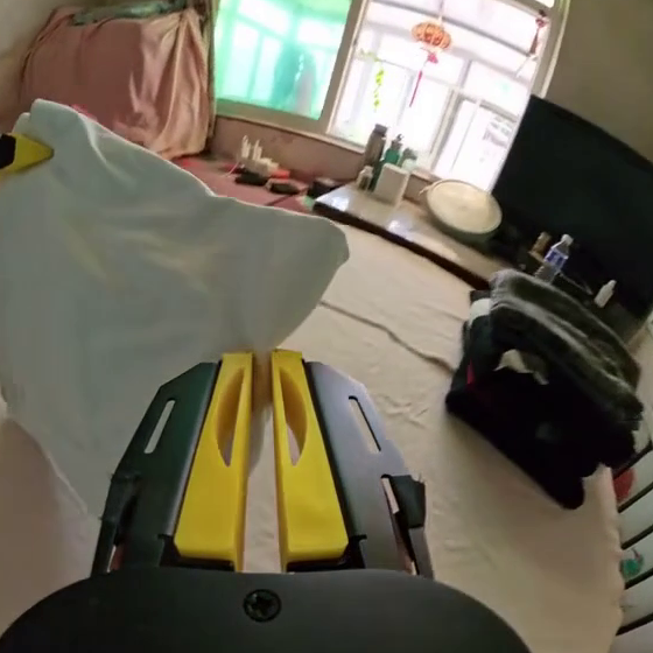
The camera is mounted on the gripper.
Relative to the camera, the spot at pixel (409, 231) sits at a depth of 103 centimetres.
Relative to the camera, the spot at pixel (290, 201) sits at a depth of 120 centimetres.
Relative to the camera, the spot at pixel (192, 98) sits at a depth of 131 centimetres.
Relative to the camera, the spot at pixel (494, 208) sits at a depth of 120 centimetres.
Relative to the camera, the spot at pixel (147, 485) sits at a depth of 6 centimetres.
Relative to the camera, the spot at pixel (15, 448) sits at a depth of 21 centimetres.
